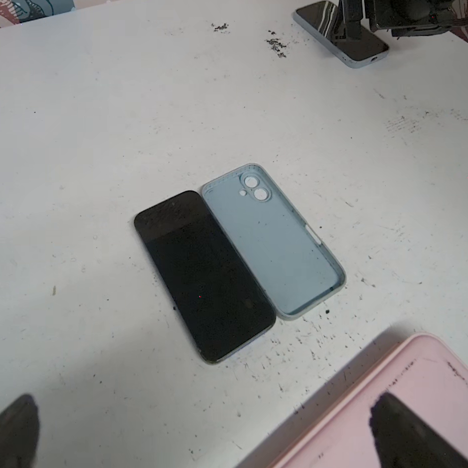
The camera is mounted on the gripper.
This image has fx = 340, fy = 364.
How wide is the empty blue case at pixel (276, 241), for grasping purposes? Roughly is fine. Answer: The breadth of the empty blue case at pixel (276, 241) is about 7 centimetres.
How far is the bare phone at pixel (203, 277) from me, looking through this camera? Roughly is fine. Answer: The camera is separated from the bare phone at pixel (203, 277) by 30 centimetres.
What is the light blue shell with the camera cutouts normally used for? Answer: Protecting a phone
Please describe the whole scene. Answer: A phone with a dark screen lies next to an empty light blue phone case on a scuffed white table. Another phone lies near the top right, by some dark machinery, and part of a pink object fills the lower right corner. Blurry dark shapes show at the lower left and lower right of the view.
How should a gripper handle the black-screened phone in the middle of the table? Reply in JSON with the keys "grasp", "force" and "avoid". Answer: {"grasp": "hold it by its two long side edges", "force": "gentle but firm enough not to slip", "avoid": "pressing hard on the glass screen or dropping it"}
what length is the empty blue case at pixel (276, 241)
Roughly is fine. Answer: A ruler laid along the empty blue case at pixel (276, 241) would read about 15 centimetres.
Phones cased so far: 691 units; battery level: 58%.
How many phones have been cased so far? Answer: 691 units
